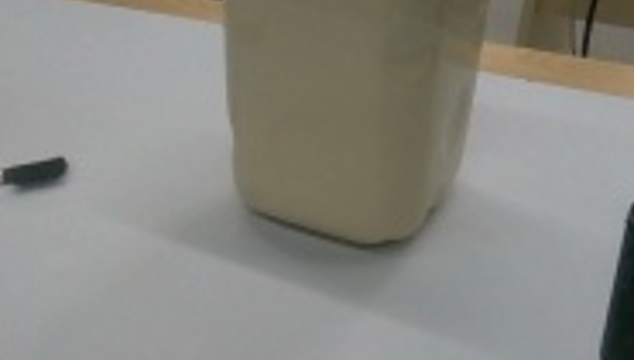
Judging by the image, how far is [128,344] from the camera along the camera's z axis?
0.25 m

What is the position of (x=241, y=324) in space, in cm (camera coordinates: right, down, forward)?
(-2.7, 5.1, 25.7)

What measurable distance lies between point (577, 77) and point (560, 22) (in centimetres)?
118.2

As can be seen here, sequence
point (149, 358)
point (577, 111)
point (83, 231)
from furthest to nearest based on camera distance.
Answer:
point (577, 111) → point (83, 231) → point (149, 358)

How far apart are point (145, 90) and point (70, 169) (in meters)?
0.09

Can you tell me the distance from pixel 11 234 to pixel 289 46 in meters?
0.14

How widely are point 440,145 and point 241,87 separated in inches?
3.04

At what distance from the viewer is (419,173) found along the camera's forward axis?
0.28 meters

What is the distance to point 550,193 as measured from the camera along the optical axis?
13.23 inches

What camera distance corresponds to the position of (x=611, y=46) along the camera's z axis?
156.2 centimetres

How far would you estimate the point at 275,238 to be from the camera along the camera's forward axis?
303mm

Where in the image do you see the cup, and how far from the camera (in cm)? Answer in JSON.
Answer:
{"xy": [358, 63], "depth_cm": 25.5}

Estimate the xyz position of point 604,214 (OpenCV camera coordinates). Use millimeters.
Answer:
(119, 15, 322)

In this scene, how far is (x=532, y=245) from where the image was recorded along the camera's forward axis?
302mm

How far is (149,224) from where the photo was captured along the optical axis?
1.014 ft

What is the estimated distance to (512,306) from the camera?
26.8 cm

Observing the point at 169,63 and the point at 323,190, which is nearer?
the point at 323,190

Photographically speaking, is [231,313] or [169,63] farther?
[169,63]
